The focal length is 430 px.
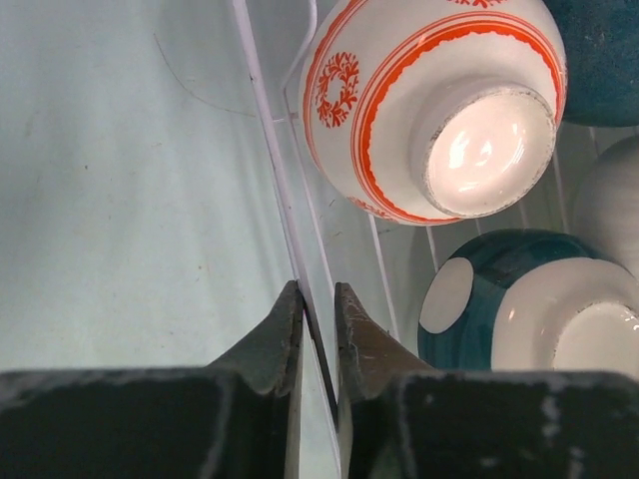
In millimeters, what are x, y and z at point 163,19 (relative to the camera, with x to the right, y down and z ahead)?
(-82, -116, 227)

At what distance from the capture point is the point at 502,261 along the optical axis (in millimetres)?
195

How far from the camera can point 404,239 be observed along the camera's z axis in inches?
10.08

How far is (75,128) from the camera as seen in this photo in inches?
8.60

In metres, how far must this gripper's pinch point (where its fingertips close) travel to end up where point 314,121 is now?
0.071

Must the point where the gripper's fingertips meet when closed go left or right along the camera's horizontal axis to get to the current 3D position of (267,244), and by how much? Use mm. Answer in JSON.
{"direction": "left", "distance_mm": 31}

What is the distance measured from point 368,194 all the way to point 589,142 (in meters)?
0.205

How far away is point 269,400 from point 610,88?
23.1 centimetres

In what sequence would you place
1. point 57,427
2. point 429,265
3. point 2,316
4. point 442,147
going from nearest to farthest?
point 57,427 < point 442,147 < point 2,316 < point 429,265

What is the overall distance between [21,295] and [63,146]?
0.077 meters

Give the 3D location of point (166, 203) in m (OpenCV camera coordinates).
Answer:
(-0.081, -0.019, 0.228)

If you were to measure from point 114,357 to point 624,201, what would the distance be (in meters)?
0.282

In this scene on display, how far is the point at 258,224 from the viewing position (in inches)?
9.36

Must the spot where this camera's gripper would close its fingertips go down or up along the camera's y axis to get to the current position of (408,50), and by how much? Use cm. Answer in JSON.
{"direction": "up", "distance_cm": 8.2}

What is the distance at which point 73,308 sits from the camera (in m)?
0.219

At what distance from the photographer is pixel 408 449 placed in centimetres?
3.0

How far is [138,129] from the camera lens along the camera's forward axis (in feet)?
0.737

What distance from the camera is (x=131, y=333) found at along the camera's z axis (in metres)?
0.224

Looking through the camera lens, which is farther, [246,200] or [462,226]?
[462,226]

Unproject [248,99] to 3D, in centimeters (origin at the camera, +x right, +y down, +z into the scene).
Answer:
(-3.9, -7.7, 23.7)

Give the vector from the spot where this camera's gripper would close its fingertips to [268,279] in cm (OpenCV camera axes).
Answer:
(-3.0, 0.4, 9.0)

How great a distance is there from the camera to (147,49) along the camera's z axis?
0.225 metres

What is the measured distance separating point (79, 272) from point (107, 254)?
0.016 m

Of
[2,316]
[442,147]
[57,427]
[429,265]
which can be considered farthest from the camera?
[429,265]

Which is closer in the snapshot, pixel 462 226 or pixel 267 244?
pixel 267 244

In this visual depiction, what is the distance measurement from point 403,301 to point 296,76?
0.145 m

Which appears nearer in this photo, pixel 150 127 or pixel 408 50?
pixel 408 50
